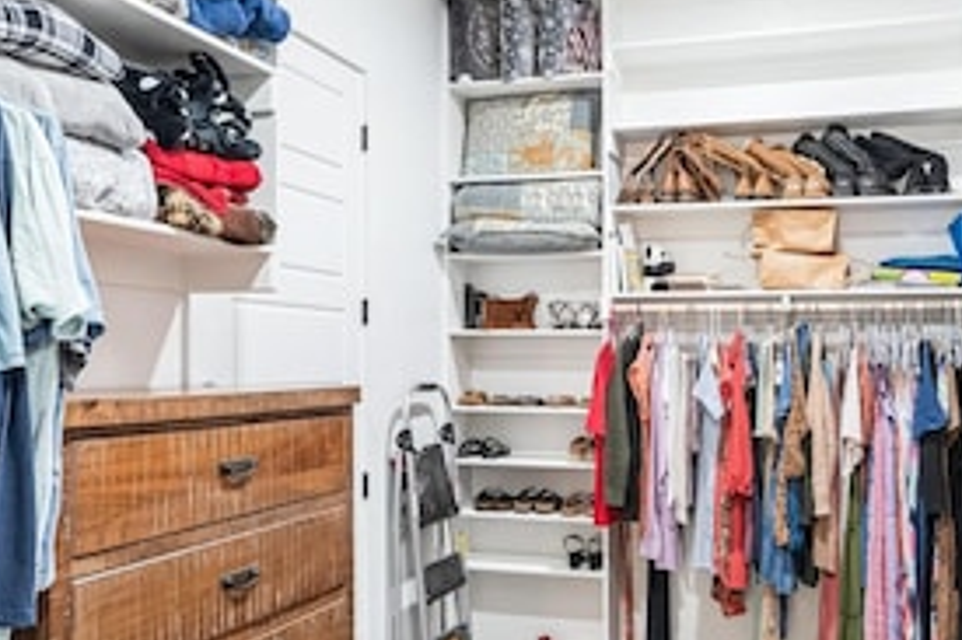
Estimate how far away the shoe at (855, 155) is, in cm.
379.3
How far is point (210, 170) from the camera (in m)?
2.152
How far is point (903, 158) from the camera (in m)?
3.773
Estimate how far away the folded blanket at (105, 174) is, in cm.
183.9
